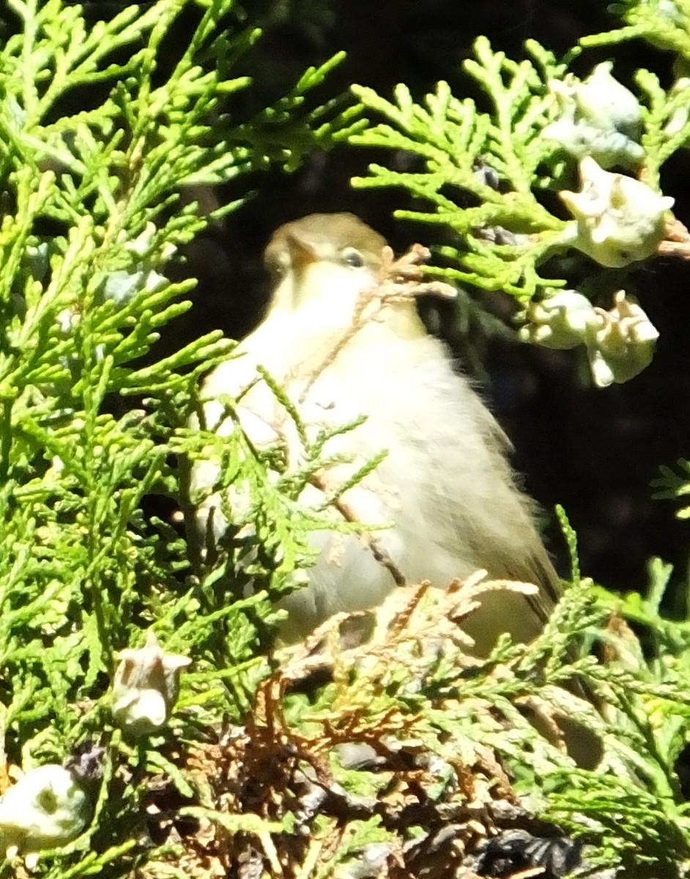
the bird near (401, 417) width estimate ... 50 millimeters.
